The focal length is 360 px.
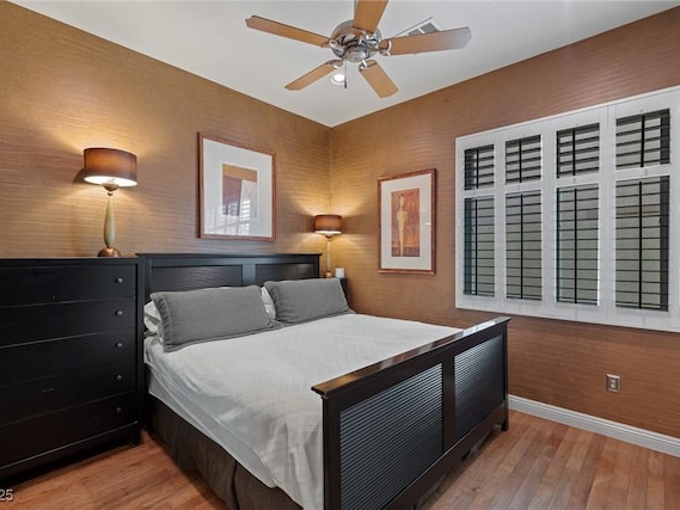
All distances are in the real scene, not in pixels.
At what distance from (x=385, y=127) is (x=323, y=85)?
88 centimetres

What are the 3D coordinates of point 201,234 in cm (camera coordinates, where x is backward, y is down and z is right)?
(-324, -18, -126)

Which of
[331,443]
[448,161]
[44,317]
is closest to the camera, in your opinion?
[331,443]

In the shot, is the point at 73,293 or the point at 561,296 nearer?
the point at 73,293

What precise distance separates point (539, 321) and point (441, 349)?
4.92 ft

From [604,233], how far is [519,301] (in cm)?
80

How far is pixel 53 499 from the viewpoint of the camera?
188 centimetres

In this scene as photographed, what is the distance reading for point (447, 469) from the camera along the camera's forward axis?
1998 millimetres

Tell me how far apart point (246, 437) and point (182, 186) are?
7.59 ft

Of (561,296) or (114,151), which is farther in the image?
(561,296)

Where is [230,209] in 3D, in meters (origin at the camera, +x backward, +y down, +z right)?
(-3.46, -0.44, -1.07)

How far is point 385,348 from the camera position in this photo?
7.70 ft

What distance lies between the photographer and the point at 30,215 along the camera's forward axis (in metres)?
2.36

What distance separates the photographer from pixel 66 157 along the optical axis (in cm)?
252

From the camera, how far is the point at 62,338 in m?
2.08

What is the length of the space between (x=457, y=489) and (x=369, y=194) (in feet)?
9.63

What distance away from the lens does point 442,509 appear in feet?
6.13

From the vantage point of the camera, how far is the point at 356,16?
180 centimetres

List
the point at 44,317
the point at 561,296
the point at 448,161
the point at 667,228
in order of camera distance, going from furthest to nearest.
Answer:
the point at 448,161 > the point at 561,296 > the point at 667,228 > the point at 44,317

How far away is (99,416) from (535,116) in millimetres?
3872

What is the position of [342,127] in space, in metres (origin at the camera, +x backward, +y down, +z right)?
(-4.43, -1.57, 0.02)

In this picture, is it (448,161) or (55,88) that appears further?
(448,161)

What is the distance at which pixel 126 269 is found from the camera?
92.6 inches
